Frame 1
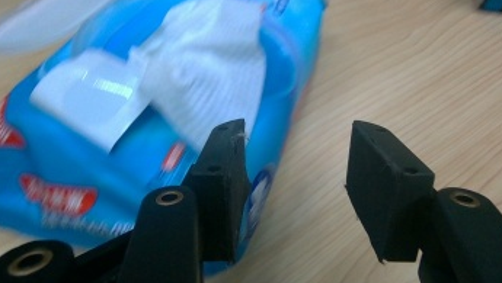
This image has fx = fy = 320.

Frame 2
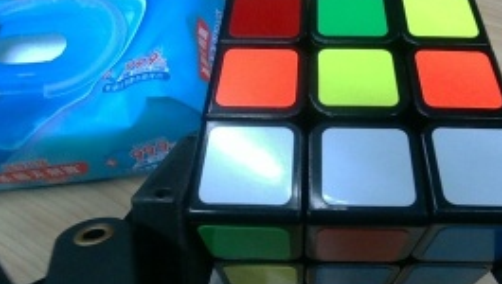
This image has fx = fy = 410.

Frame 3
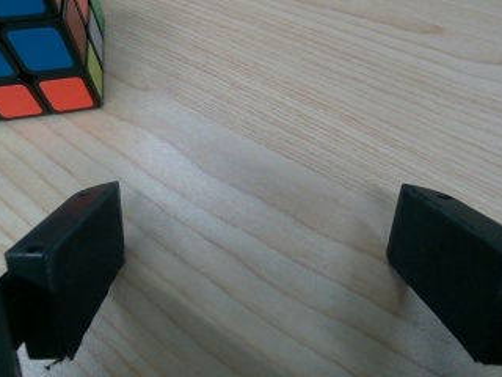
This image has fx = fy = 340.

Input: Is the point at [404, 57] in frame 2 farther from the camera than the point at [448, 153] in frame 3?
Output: no
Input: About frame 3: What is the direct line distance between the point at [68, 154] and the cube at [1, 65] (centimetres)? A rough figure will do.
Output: approx. 3 cm
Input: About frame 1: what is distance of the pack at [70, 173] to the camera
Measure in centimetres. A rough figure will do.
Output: approx. 13 cm
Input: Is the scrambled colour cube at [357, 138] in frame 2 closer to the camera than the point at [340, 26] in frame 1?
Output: yes
